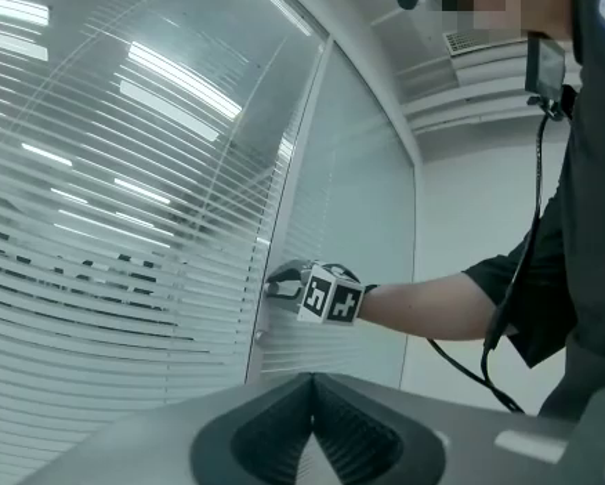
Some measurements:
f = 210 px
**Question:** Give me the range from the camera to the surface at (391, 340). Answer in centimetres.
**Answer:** 86.8 cm

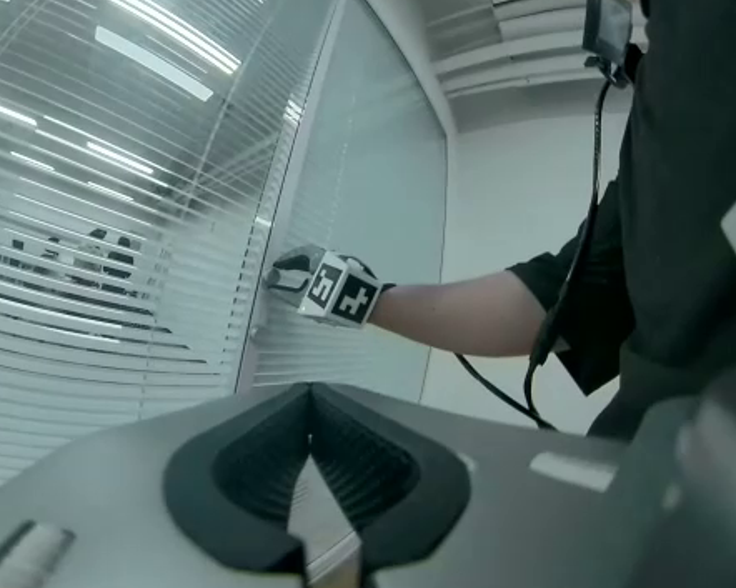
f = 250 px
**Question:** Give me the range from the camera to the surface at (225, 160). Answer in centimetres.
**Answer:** 34.8 cm

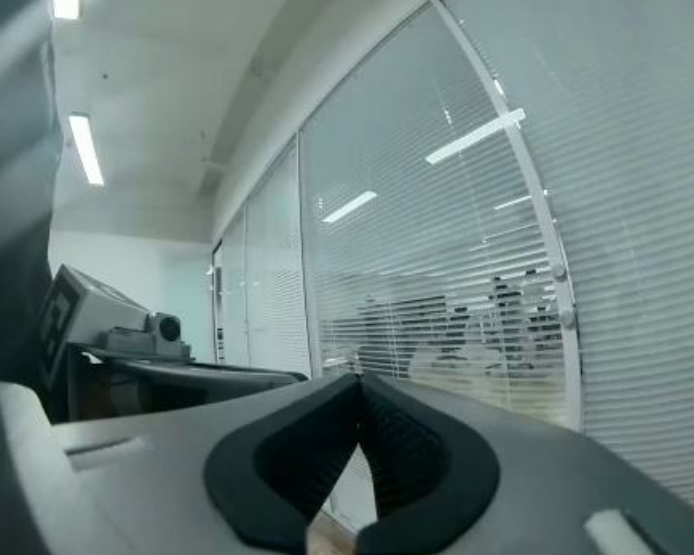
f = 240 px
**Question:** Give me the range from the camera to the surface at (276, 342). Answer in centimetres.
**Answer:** 146.9 cm

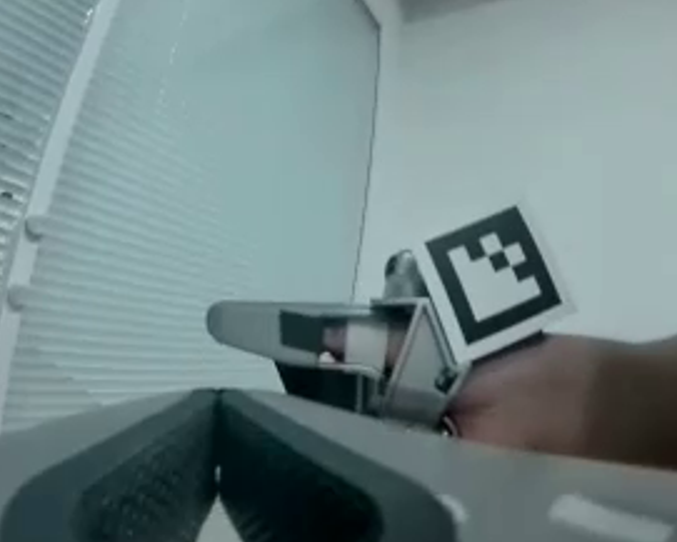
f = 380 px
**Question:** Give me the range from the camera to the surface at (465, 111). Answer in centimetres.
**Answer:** 144.0 cm

